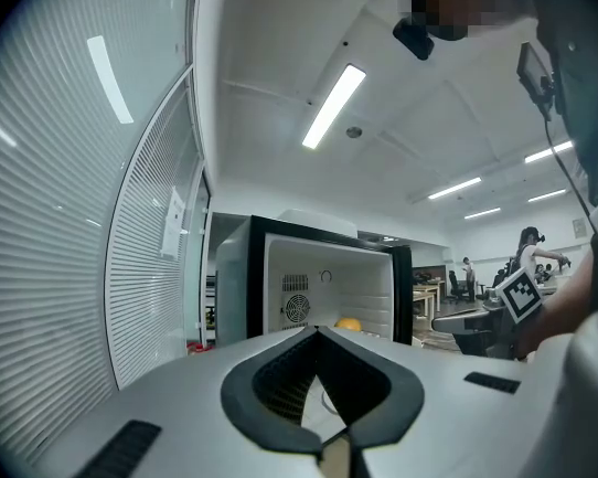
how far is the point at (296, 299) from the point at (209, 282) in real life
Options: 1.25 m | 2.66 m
2.66 m
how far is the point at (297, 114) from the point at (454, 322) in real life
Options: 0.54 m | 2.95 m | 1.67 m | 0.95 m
2.95 m
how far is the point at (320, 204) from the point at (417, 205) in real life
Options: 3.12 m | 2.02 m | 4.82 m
3.12 m
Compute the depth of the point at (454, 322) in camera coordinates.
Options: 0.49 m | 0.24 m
0.24 m
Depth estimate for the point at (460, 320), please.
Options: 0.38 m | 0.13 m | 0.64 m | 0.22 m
0.22 m
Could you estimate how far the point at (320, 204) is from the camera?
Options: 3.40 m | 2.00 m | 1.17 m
3.40 m
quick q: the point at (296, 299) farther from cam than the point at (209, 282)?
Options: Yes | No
No
